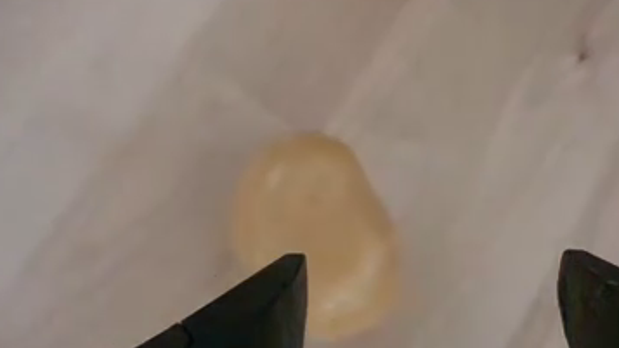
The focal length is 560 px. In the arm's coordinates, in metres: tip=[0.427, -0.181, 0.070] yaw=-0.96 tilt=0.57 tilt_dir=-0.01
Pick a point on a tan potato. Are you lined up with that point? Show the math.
Tan potato: pixel (307, 208)
Where the gripper would land: (360, 270)
Gap right in the image ≈ -0.014 m
Gap up in the image ≈ 0.015 m
Image right, in the arm's axes = (cos(yaw), sin(yaw)) = (cos(-0.96), sin(-0.96)) = (0.574, -0.819)
Image up, in the arm's axes = (-sin(yaw), cos(yaw)) = (0.819, 0.574)
Move = gap right × image right + gap up × image up = -0.014 × (0.574, -0.819) + 0.015 × (0.819, 0.574) = (0.004, 0.020) m
Goal = tip + move = (0.427, -0.181) + (0.004, 0.020) = (0.431, -0.161) m
Distance to move = √(0.004² + 0.020²) = 0.02040 m
Lined up (within 0.02 m)? 0.02040 ≥ 0.02, so no
